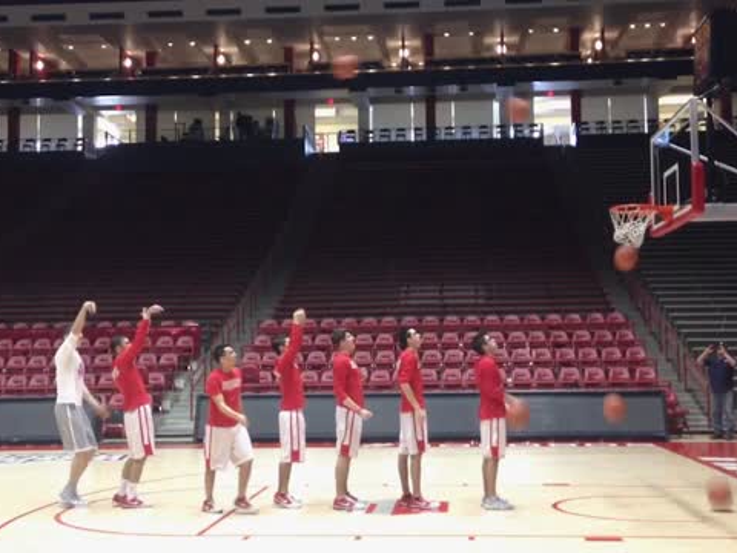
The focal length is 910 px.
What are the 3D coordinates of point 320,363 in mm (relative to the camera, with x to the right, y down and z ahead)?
(-879, 1575, 16522)

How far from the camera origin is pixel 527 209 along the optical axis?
83.6 ft

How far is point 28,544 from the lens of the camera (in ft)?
23.5

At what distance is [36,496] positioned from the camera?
9677 mm

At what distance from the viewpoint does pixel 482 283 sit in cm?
2113

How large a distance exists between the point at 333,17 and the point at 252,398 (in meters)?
15.1

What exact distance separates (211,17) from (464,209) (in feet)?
30.3

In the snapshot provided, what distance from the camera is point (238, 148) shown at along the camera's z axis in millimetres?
29296

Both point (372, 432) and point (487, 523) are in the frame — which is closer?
point (487, 523)

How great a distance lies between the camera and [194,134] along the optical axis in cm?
3074

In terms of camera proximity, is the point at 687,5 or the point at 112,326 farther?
the point at 687,5

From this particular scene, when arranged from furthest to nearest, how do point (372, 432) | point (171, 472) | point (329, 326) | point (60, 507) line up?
point (329, 326), point (372, 432), point (171, 472), point (60, 507)

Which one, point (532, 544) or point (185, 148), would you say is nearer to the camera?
point (532, 544)

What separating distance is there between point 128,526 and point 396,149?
22402 millimetres

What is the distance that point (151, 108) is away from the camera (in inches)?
1293

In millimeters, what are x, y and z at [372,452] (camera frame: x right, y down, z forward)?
(57, 2632, 13634)

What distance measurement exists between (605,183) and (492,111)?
790 centimetres

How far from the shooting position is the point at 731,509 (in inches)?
333

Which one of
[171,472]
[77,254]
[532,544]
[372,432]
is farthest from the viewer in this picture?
[77,254]

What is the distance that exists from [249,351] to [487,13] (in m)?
14.1

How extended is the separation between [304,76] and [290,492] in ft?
67.4

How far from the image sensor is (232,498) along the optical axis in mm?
9367

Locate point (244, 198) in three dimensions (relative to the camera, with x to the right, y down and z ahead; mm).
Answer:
(-3664, -2298, 26943)
